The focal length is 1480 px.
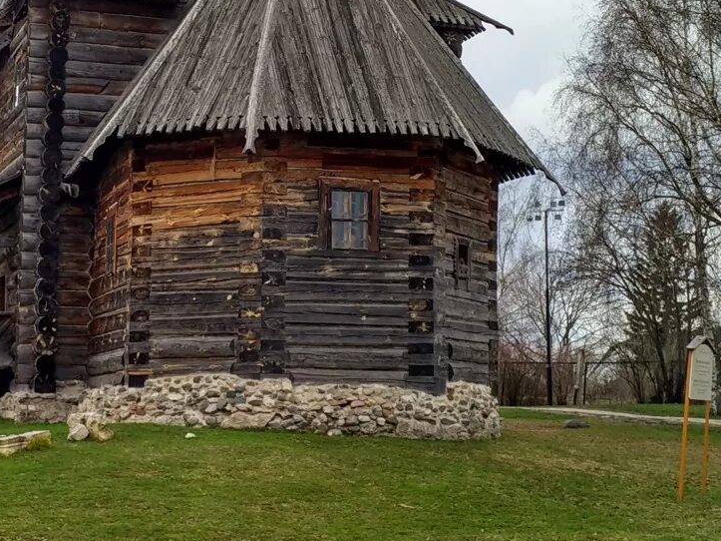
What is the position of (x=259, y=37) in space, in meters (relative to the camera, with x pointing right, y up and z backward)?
(-1.63, 3.77, -23.82)

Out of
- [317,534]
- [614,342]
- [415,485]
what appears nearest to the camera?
[317,534]

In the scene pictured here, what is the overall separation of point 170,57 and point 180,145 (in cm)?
202

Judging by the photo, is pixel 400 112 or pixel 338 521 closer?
pixel 338 521

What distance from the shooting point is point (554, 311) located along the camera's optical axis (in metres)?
69.4

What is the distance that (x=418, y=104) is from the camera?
2338 cm

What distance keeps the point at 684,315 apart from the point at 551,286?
15.0 feet

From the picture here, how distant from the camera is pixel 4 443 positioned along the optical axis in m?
19.6

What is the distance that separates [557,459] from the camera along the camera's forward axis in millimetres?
22657

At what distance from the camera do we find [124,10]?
90.0 feet

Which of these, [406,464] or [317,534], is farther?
[406,464]

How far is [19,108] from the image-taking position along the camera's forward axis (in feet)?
96.9

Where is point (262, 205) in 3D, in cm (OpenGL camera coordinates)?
(-151, 100, -2274)

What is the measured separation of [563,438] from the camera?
26.8m

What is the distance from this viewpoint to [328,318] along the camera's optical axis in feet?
75.0

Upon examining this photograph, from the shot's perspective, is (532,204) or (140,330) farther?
(532,204)

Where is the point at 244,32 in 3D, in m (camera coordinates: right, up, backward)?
(-1.91, 3.93, -24.26)

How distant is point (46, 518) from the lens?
1569 cm

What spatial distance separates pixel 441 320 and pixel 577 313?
42.9 metres

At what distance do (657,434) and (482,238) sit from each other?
6961mm

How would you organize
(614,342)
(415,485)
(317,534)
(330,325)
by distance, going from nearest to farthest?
(317,534) < (415,485) < (330,325) < (614,342)

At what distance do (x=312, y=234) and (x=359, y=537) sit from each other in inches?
314

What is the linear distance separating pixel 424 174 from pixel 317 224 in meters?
1.93
